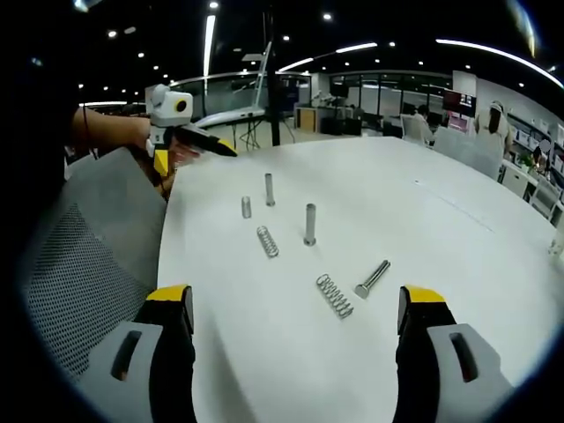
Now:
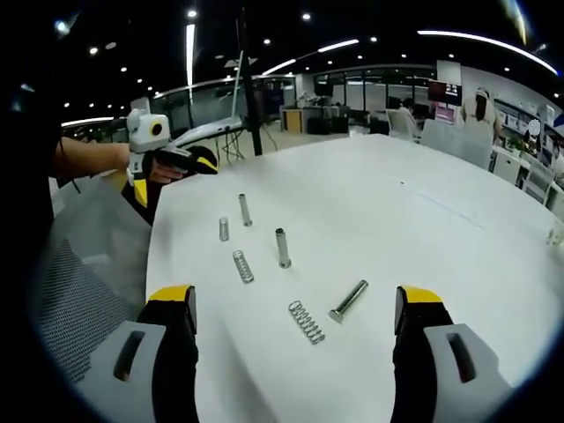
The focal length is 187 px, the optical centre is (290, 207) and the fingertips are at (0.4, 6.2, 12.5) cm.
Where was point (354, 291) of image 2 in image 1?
[378, 269]
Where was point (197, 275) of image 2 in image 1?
[217, 251]
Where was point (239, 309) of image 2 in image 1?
[263, 283]
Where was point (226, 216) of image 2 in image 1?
[249, 195]
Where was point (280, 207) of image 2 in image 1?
[302, 192]
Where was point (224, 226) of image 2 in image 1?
[246, 205]
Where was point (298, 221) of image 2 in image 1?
[320, 205]
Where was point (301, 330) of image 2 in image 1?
[329, 304]
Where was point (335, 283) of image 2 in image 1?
[358, 262]
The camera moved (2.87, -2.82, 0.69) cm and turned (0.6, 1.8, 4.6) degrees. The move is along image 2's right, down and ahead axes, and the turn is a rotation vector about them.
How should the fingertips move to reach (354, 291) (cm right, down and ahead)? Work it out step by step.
In image 1: (378, 269)
Lens distortion: too large to triangulate
Depth ≈ 18.8 cm
Right of the camera ≈ 7.3 cm
Down from the camera ≈ 9.5 cm
Offset = (right, down, depth) − fingertips = (7.3, 9.5, 18.8) − (0.4, 6.2, 12.5) = (6.9, 3.3, 6.3) cm
Between the fingers? no
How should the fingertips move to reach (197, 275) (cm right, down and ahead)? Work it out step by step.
In image 1: (217, 251)
Lens distortion: too large to triangulate
Depth ≈ 23.0 cm
Right of the camera ≈ -13.2 cm
Down from the camera ≈ 9.6 cm
Offset = (right, down, depth) − fingertips = (-13.2, 9.6, 23.0) − (0.4, 6.2, 12.5) = (-13.6, 3.4, 10.5) cm
Between the fingers? no
